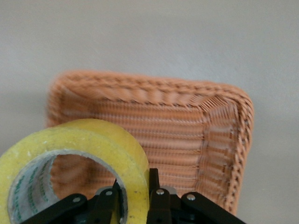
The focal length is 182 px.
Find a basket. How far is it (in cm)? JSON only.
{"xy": [224, 126], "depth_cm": 23.1}
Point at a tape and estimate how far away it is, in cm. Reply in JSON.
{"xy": [94, 142], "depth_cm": 11.5}
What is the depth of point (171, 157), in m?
0.272
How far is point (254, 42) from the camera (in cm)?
25.9
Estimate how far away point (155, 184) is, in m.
0.131
